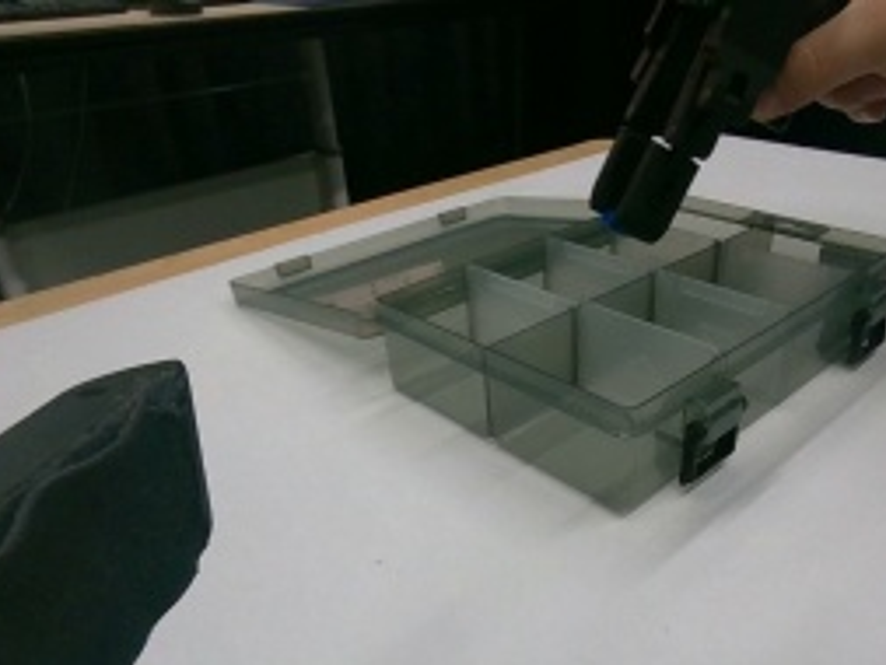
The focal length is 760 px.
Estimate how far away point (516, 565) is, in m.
0.23
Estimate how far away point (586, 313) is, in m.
0.28
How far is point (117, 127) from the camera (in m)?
1.50
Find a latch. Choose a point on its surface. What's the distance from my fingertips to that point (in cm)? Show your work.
Where the fingertips would meet: at (594, 463), depth ≈ 11.2 cm
Latch: at (712, 411), depth ≈ 24.0 cm
Forward = object depth − fingertip depth = 24.0 − 11.2 = 12.8 cm
Right of the fingertips ≈ 5.0 cm
Down from the fingertips ≈ -0.9 cm
Total distance = √(forward² + right² + down²) = √(12.8² + 5.0² + (-0.9)²) = 13.8 cm
